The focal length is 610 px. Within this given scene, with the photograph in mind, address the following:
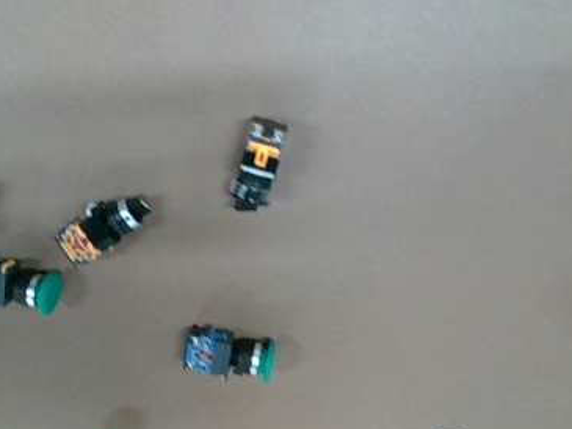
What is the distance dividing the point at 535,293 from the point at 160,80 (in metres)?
0.38

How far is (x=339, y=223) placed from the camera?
0.53m

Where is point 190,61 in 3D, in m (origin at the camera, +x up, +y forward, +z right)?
(0.123, 0.492, -0.077)

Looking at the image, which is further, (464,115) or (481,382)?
(481,382)

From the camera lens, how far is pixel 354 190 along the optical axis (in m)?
0.52

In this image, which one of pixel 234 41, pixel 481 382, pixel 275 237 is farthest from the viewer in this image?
pixel 481 382

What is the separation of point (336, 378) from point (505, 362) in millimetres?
160

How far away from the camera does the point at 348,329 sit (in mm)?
555

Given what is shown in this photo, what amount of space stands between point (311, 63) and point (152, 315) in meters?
0.26

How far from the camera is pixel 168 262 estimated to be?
21.17 inches

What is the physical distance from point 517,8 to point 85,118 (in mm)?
361

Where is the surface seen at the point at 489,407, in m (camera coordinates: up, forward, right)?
(-0.187, 0.578, 0.197)

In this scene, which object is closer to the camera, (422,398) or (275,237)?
(275,237)

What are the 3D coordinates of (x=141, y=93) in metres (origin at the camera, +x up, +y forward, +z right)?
(0.099, 0.499, -0.117)

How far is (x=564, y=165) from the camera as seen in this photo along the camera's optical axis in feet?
1.69

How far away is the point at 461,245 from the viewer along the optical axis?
1.750ft

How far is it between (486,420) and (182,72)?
430 millimetres

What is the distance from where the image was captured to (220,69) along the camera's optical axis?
494 mm

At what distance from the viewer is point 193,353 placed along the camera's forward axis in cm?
53.2

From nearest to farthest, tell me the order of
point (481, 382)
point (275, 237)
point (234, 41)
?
1. point (234, 41)
2. point (275, 237)
3. point (481, 382)

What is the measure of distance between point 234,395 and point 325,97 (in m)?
0.29

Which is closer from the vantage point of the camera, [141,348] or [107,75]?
[107,75]

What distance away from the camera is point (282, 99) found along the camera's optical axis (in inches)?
19.69
